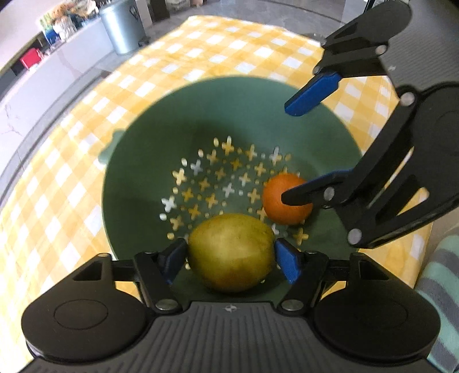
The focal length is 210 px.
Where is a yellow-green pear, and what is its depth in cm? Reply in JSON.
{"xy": [231, 252], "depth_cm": 12.4}
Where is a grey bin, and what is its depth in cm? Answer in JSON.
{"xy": [122, 27], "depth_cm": 91.0}
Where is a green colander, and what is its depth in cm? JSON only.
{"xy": [161, 126], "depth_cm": 17.9}
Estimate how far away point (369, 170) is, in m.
0.081
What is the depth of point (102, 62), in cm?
109.5
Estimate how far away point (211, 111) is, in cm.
19.9
